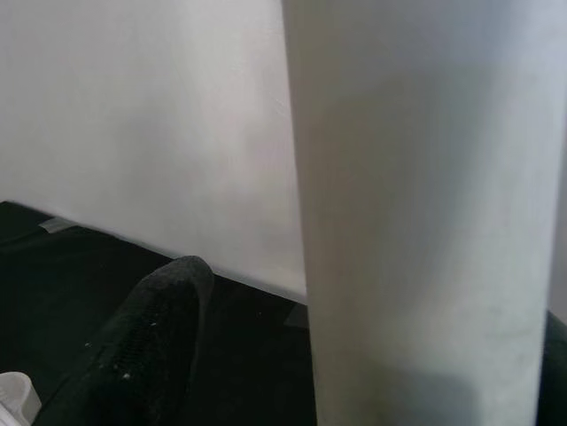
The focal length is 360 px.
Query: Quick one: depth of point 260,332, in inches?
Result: 14.9in
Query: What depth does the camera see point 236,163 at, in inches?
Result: 15.7in
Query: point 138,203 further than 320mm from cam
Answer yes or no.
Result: yes
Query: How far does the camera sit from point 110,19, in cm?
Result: 37.0cm
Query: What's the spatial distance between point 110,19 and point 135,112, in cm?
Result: 9.4cm
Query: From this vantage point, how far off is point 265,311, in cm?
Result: 39.9cm
